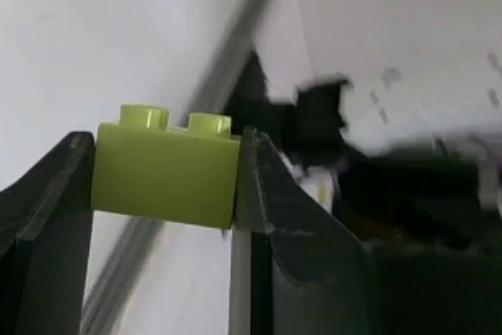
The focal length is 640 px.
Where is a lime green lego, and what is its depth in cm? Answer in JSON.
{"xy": [156, 171], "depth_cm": 13.7}
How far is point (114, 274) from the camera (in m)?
0.520
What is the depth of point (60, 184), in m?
0.109
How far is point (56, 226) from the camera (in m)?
0.098
